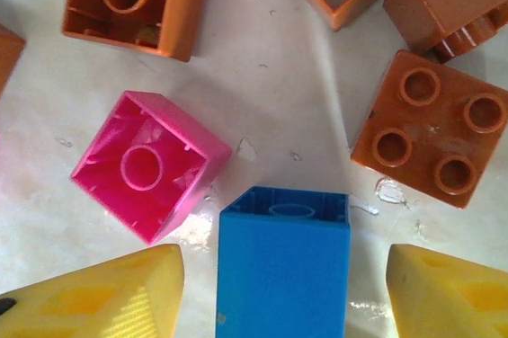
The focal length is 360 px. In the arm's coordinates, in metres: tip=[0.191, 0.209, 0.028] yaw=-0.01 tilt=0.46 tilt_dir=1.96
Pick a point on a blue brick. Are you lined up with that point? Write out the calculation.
Blue brick: pixel (283, 264)
Where the gripper would land: (285, 262)
Gap right in the picture ≈ 0.001 m
Gap up in the picture ≈ 0.003 m
Picture right, in the arm's axes = (cos(yaw), sin(yaw)) = (cos(-0.01), sin(-0.01)) = (1.000, -0.010)
Picture up, in the arm's axes = (-sin(yaw), cos(yaw)) = (0.010, 1.000)
Move = gap right * picture right + gap up * picture up = 0.001 * (1.000, -0.010) + 0.003 * (0.010, 1.000) = (0.001, 0.003) m
New position = tip + move = (0.191, 0.209) + (0.001, 0.003) = (0.192, 0.212) m
Length of the move = sqrt(0.001^2 + 0.003^2) = 0.003 m
Lined up (within 0.02 m)? 0.003 < 0.02, so yes
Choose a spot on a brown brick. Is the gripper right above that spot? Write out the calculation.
Brown brick: pixel (433, 129)
Where the gripper would land: (285, 262)
Gap right in the picture ≈ 0.037 m
Gap up in the picture ≈ 0.034 m
Picture right, in the arm's axes = (cos(yaw), sin(yaw)) = (cos(-0.01), sin(-0.01)) = (1.000, -0.010)
Picture up, in the arm's axes = (-sin(yaw), cos(yaw)) = (0.010, 1.000)
Move = gap right * picture right + gap up * picture up = 0.037 * (1.000, -0.010) + 0.034 * (0.010, 1.000) = (0.037, 0.034) m
New position = tip + move = (0.191, 0.209) + (0.037, 0.034) = (0.228, 0.243) m
Length of the move = sqrt(0.037^2 + 0.034^2) = 0.050 m
Lined up (within 0.02 m)? 0.050 >= 0.02, so no
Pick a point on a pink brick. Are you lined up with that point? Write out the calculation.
Pink brick: pixel (148, 165)
Where the gripper would land: (285, 262)
Gap right in the picture ≈ -0.041 m
Gap up in the picture ≈ 0.024 m
Picture right, in the arm's axes = (cos(yaw), sin(yaw)) = (cos(-0.01), sin(-0.01)) = (1.000, -0.010)
Picture up, in the arm's axes = (-sin(yaw), cos(yaw)) = (0.010, 1.000)
Move = gap right * picture right + gap up * picture up = -0.041 * (1.000, -0.010) + 0.024 * (0.010, 1.000) = (-0.041, 0.024) m
New position = tip + move = (0.191, 0.209) + (-0.041, 0.024) = (0.150, 0.233) m
Length of the move = sqrt((-0.041)^2 + 0.024^2) = 0.048 m
Lined up (within 0.02 m)? 0.048 >= 0.02, so no
